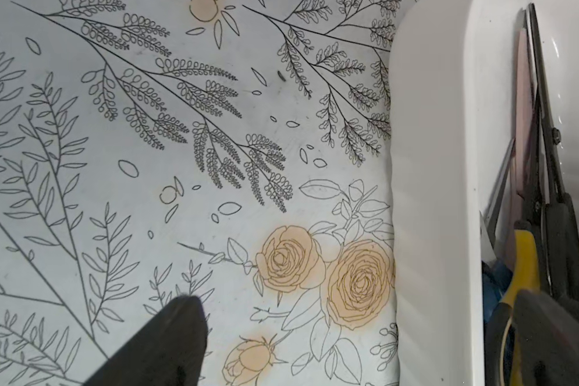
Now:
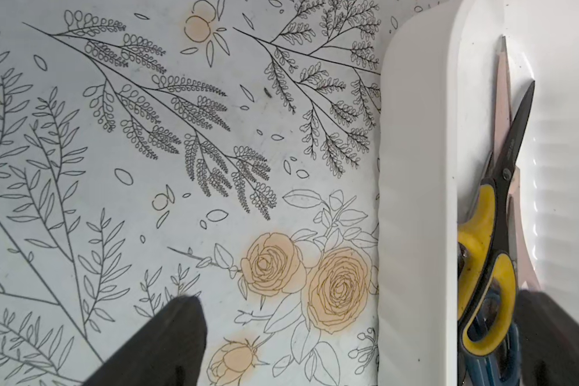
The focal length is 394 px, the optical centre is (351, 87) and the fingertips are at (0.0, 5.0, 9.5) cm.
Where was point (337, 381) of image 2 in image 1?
[359, 378]
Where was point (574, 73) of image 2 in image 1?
out of view
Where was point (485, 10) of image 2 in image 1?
out of view
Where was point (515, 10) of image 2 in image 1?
out of view
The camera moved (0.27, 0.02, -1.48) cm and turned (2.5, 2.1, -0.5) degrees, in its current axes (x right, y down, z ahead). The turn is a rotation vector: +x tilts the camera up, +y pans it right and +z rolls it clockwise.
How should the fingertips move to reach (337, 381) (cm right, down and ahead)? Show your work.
Same point in image 1: (359, 378)
Lens distortion: small
Without the rotation = (359, 378) rotated by (-2.5, -2.1, 0.5) degrees = (342, 405)
Parallax in y = 405 − 381 = 24 px
Pixels from centre = 405 − 87 = 318 px
Depth = (focal length × move down − pixels from centre × move ahead) ÷ parallax = (394 × 0.02 − 318 × (-1.48)) ÷ 24 = (7.88 − (-470.64)) ÷ 24 = 478.52 ÷ 24 = 19.9 cm
Right of the camera ≈ -0.7 cm
Down from the camera ≈ 13.9 cm
Offset = (right, down, depth) − fingertips = (-0.7, 13.9, 19.9) − (0.0, 5.0, 9.5) = (-0.7, 8.9, 10.4) cm
Would the fingertips close on that exact spot? no
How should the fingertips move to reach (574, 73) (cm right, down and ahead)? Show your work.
Same point in image 1: out of view, so can't triangulate
Depth by eye ≈ 25.4 cm
Right of the camera = (x − centre x) × depth ÷ focal length = (574 − 351) × 25.4 ÷ 394 = 14.4 cm
Down from the camera = (y − centre y) × depth ÷ focal length = (73 − 87) × 25.4 ÷ 394 = -0.9 cm
Offset = (right, down, depth) − fingertips = (14.4, -0.9, 25.4) − (0.0, 5.0, 9.5) = (14.4, -5.9, 15.9) cm
Would the fingertips close on that exact spot? no
